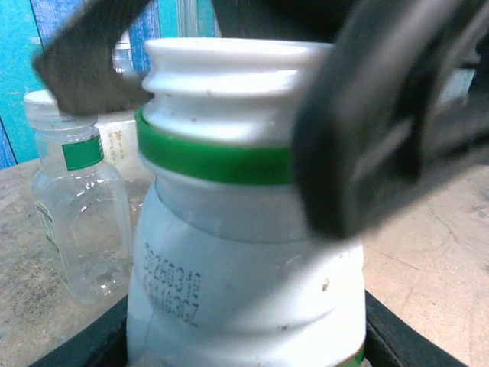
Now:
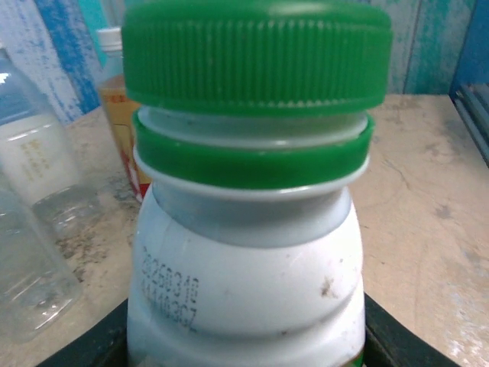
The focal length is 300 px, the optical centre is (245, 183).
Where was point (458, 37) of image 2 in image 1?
out of view
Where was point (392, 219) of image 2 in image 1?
[441, 265]
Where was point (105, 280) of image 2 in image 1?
hidden
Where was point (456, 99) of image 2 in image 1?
out of view
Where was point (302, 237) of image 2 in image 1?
moved
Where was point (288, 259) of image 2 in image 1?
moved
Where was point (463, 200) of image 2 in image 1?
out of view
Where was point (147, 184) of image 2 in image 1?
hidden
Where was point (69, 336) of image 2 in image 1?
hidden
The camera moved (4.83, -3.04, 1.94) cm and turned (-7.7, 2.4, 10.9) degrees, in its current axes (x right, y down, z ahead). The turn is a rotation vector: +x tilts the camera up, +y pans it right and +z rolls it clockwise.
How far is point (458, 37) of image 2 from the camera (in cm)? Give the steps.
In image 1: out of view, so can't triangulate
Depth ≈ 51.8 cm
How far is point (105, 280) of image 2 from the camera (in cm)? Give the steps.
In image 1: hidden, so can't triangulate
Depth ≈ 26.6 cm
